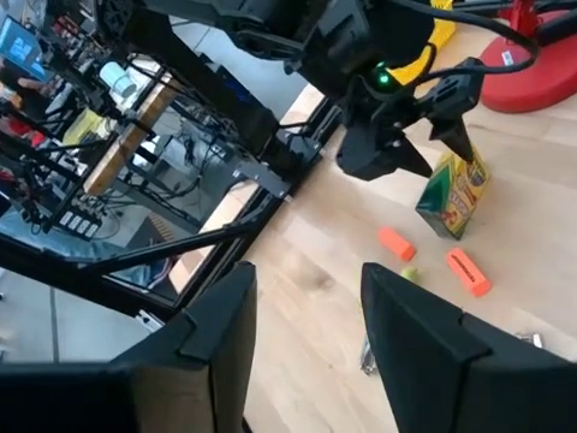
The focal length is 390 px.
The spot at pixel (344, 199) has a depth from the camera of 25.0 inches.
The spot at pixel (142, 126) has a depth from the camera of 68.8 inches.
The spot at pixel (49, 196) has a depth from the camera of 71.5 inches.
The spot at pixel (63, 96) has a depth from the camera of 117.0 inches.
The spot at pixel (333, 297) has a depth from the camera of 21.7 inches.
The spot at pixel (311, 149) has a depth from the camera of 28.4 inches.
